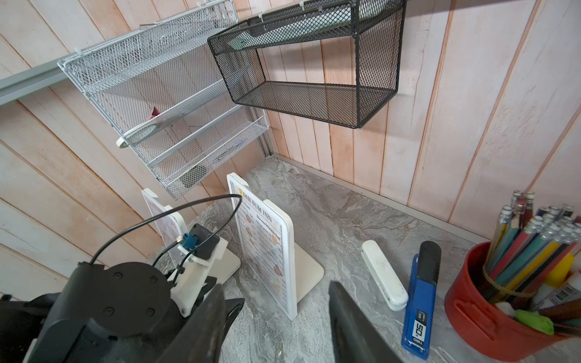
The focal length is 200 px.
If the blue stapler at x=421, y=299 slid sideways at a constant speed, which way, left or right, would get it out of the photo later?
left
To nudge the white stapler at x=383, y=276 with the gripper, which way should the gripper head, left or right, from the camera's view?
right
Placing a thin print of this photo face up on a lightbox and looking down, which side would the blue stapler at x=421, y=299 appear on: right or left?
right
